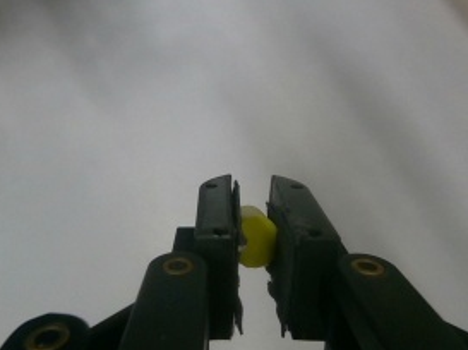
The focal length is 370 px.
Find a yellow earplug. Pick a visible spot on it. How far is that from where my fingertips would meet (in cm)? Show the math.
Where the fingertips would meet: pixel (243, 210), depth ≈ 11.2 cm
Yellow earplug: pixel (258, 227), depth ≈ 9.4 cm
Ahead = object depth - fingertip depth = 9.4 - 11.2 = -1.8 cm
Right of the fingertips ≈ 0.2 cm
Down from the fingertips ≈ 0.3 cm
Straight-line distance = sqrt(ahead^2 + right^2 + down^2) = sqrt((-1.8)^2 + 0.2^2 + 0.3^2) = 1.8 cm
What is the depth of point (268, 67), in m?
0.23
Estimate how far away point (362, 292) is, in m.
0.06
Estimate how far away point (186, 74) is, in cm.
23.9
